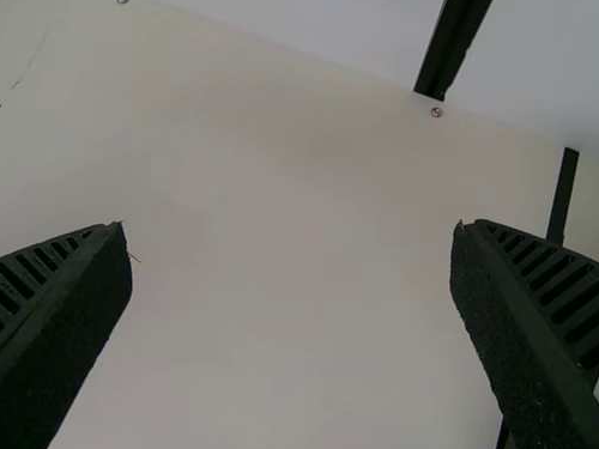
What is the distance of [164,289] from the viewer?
48.6 centimetres

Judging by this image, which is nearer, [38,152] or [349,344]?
[349,344]

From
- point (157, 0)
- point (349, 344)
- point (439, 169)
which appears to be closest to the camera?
point (349, 344)

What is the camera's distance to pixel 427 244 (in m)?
0.50

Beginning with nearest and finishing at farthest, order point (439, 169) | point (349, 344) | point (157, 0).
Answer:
point (349, 344), point (439, 169), point (157, 0)

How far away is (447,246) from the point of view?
0.50 meters

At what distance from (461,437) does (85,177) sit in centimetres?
47.0

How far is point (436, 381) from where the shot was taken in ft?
1.49

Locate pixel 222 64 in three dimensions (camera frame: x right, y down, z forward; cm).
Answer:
(-9.6, -20.1, 58.5)

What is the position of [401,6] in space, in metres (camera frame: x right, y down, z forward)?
(0.106, -0.225, 0.470)

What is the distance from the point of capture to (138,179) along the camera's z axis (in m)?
0.53

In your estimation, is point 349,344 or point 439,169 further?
point 439,169

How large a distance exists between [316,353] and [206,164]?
0.786 feet

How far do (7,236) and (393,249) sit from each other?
40.5 cm

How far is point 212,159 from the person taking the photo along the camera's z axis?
53.7cm

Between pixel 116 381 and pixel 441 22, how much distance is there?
47.6 centimetres

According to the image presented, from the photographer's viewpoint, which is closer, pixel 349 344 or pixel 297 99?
pixel 349 344

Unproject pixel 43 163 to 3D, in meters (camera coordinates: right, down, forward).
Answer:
(-0.285, -0.068, 0.534)

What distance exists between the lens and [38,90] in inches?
22.37

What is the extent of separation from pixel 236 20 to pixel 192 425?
1.535 feet

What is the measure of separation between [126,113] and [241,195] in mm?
175

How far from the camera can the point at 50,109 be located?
1.834 feet

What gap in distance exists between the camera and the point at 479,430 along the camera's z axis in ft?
1.44
